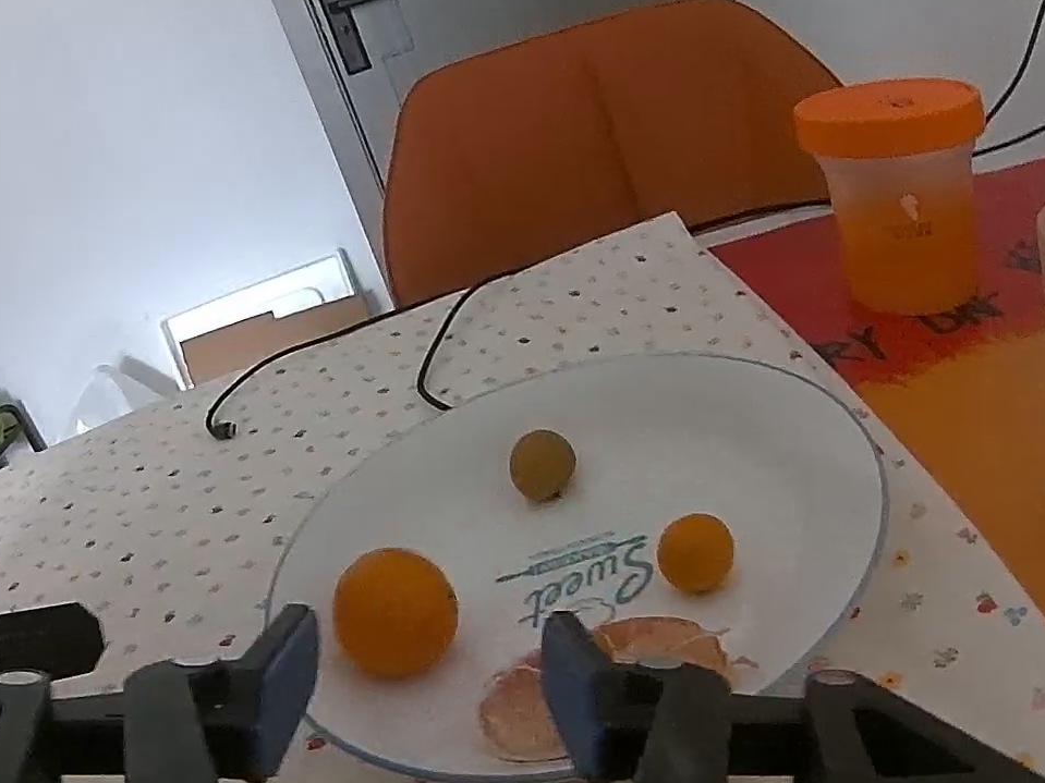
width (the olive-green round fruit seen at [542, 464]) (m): 0.028
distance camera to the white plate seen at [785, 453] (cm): 26.4
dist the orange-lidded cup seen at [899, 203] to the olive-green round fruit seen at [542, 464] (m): 0.217
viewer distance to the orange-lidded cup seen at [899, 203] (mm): 329
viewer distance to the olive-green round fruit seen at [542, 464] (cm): 31.7
